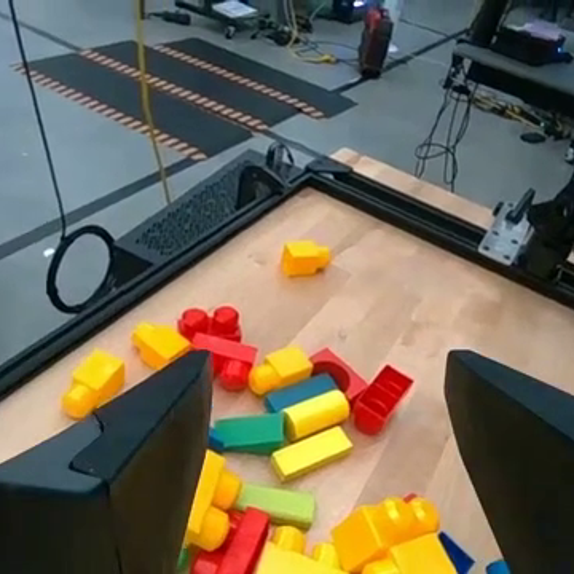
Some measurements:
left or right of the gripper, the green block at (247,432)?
left

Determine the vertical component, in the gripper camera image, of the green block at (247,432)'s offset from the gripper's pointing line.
21.4 centimeters down

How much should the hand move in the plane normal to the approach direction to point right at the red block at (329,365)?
3.6 centimeters right; 19.0 centimeters down

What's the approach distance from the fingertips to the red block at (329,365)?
36.6 centimeters

